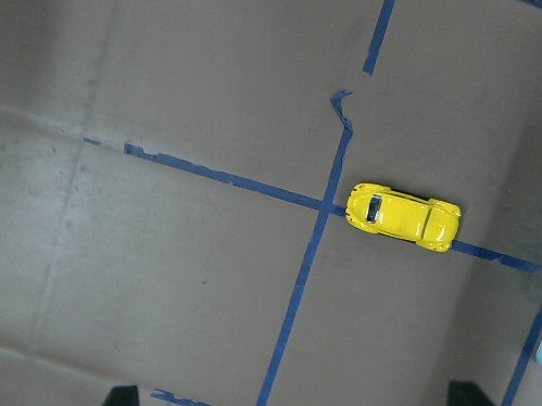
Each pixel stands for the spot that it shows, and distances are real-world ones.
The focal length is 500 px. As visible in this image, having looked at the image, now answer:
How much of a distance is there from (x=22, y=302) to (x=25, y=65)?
0.796ft

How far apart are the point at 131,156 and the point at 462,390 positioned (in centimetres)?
42.0

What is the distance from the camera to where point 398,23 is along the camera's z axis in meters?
0.482

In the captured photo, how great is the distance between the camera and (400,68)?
0.486 m

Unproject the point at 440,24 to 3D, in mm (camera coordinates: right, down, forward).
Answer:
(160, -169, 481)

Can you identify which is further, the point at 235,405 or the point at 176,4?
the point at 235,405

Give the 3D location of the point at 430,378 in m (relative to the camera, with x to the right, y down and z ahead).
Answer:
(0.163, 0.180, 0.516)

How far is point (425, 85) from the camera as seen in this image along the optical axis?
1.600ft

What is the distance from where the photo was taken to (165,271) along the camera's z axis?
511mm

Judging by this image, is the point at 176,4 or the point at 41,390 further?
the point at 41,390

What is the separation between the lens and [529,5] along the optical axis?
1.567 feet

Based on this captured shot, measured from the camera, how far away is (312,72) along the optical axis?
488mm

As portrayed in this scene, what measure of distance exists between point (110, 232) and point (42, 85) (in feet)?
0.529

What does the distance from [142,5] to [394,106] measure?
263 mm

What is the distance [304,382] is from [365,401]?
6.6cm

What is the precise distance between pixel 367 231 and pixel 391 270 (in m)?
0.050

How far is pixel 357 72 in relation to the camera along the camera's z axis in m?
0.488

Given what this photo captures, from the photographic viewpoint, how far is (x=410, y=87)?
1.601 feet

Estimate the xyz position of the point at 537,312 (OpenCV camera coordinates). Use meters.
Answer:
(0.266, 0.109, 0.507)

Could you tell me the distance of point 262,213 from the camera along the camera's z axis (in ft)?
1.651
